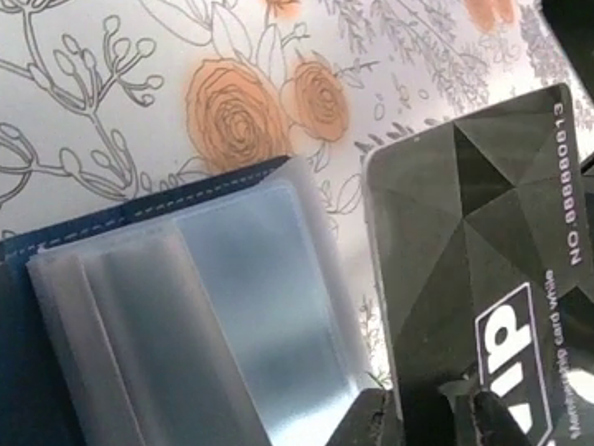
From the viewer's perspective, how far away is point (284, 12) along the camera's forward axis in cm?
22.0

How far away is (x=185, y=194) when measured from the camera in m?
0.174

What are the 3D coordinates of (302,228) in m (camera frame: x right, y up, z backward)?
(0.002, -0.001, -0.183)

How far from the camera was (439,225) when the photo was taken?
0.089m

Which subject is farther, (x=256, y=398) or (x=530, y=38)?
(x=530, y=38)

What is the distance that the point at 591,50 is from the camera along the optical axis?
0.455 ft

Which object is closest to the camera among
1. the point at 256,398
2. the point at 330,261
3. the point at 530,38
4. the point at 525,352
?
the point at 525,352

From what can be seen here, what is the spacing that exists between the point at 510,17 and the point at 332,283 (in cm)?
26.9

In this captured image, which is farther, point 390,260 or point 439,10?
point 439,10

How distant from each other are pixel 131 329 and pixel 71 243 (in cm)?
1.9

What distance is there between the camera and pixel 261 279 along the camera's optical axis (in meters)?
0.161

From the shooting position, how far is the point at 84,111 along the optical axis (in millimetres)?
157

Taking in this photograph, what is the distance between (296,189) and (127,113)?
4.8 centimetres

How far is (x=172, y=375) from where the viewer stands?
0.458 ft

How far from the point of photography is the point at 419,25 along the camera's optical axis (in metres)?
0.296

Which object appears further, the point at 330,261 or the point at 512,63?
the point at 512,63

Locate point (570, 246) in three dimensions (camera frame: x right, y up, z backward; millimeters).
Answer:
(41, -4, -102)

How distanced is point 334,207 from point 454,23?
150 mm

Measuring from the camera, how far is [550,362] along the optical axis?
10.3 centimetres

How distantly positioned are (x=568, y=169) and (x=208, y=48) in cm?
11.7

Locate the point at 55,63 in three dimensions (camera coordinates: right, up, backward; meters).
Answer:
(-0.049, 0.033, -0.154)

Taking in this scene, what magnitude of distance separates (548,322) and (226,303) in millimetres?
70

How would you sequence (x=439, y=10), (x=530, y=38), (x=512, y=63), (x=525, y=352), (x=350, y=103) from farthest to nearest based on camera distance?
(x=530, y=38)
(x=512, y=63)
(x=439, y=10)
(x=350, y=103)
(x=525, y=352)
